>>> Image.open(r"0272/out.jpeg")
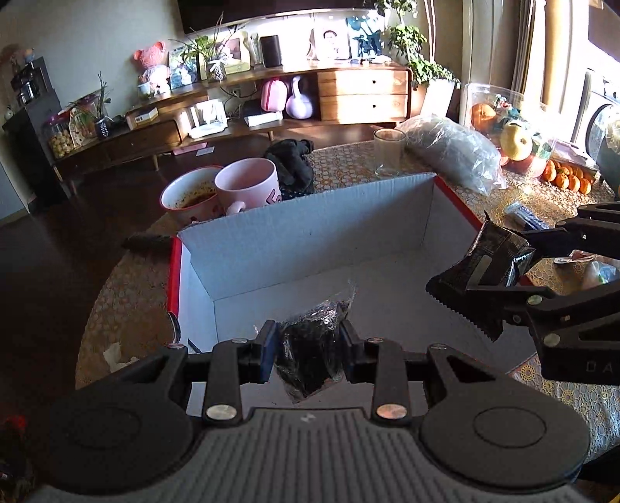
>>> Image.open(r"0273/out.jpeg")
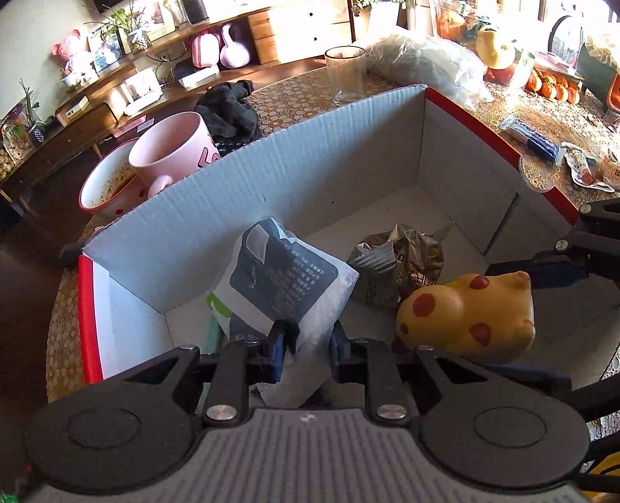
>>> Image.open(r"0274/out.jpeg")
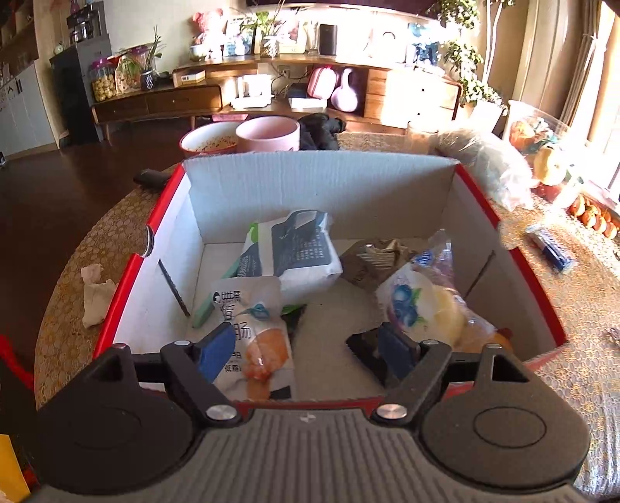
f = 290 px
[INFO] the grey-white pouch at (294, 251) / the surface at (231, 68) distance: 175.6 centimeters.
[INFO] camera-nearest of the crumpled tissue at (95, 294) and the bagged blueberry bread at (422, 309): The bagged blueberry bread.
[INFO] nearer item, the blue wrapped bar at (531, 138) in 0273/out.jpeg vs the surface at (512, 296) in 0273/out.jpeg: The surface at (512, 296) in 0273/out.jpeg.
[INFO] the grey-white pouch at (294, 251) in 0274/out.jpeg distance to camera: 22.3 centimeters.
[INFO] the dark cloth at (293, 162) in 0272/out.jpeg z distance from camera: 46.2 centimeters.
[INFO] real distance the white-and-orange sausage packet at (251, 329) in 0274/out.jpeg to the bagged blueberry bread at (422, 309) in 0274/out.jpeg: 11.8 centimeters.
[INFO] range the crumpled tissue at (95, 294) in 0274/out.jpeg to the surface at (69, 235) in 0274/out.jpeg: 132.3 centimeters.
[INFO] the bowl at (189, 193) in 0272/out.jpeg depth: 45.5 centimeters.
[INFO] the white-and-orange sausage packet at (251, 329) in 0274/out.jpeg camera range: 20.3 centimeters.
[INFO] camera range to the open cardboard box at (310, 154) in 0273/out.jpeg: 19.1 centimeters.
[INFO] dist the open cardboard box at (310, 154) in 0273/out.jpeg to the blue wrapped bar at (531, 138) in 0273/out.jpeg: 31.3 centimeters.
